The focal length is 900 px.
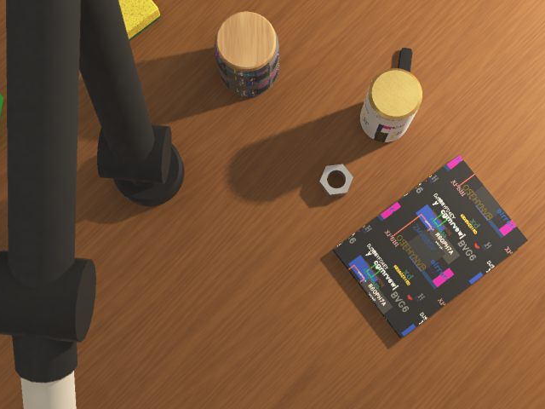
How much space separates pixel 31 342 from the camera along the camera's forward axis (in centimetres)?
74.8

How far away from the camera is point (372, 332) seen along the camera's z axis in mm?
1166

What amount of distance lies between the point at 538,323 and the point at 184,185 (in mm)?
497

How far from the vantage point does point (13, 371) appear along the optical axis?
116.2cm

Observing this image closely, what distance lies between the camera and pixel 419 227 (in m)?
1.174

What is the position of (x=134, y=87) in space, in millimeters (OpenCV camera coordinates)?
(-138, -117, 900)

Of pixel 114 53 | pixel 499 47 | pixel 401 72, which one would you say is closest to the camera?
pixel 114 53

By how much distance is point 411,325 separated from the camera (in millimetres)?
1153

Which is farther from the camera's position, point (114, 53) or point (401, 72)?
point (401, 72)

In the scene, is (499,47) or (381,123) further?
(499,47)

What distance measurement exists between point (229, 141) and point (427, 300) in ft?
1.096

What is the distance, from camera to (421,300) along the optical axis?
3.800 ft

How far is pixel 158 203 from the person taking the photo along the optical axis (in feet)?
3.872

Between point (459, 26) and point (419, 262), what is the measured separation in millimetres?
332

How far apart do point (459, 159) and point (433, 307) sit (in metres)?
0.198

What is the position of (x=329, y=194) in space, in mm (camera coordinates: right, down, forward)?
(75, -13, 1176)

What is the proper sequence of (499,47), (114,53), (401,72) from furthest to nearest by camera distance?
(499,47) > (401,72) > (114,53)

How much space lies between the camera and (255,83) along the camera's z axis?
1.161 metres

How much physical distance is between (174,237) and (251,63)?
25.4 centimetres

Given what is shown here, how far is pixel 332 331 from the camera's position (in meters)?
1.167

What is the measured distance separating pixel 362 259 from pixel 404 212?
0.084 meters

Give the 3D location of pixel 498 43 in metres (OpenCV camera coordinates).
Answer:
(0.309, -0.219, 1.229)
